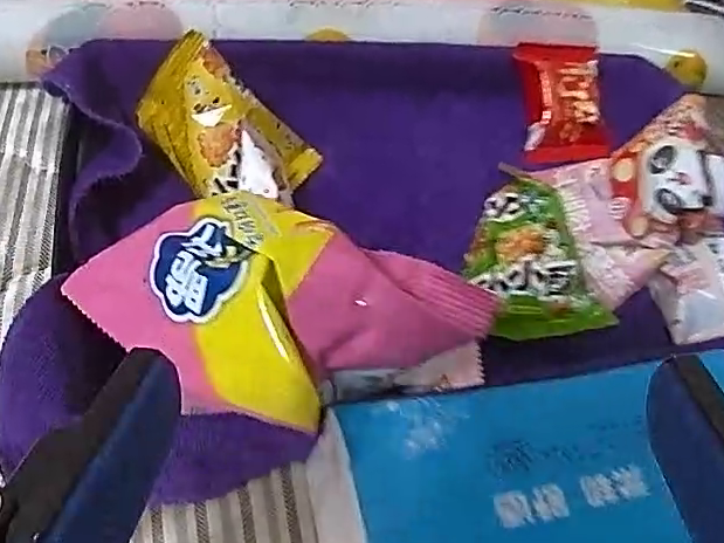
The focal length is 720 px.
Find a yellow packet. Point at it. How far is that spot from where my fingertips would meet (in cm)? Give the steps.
Where the fingertips would meet: pixel (413, 358), depth: about 13.1 cm
Yellow packet: pixel (214, 124), depth: about 29.4 cm
Forward = object depth - fingertip depth = 29.4 - 13.1 = 16.3 cm
Right of the fingertips: about -8.4 cm
Down from the fingertips: about -5.4 cm
Distance = sqrt(forward^2 + right^2 + down^2) = sqrt(16.3^2 + (-8.4)^2 + (-5.4)^2) = 19.1 cm
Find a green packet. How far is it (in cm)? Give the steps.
Position in the image: (530, 270)
Edges: (492, 193), (558, 336)
Apparent size = sqrt((558 - 492)^2 + (336 - 193)^2) = 157 px
Actual size: about 6.8 cm
Depth = focal length * actual size / apparent size = 720 * 6.8 / 157 = 31.2 cm
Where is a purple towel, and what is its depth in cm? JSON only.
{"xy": [401, 124], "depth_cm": 38.1}
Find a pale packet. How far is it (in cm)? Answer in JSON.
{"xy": [723, 294], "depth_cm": 31.7}
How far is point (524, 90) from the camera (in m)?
0.404
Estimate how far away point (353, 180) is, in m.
0.346
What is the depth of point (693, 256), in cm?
32.5
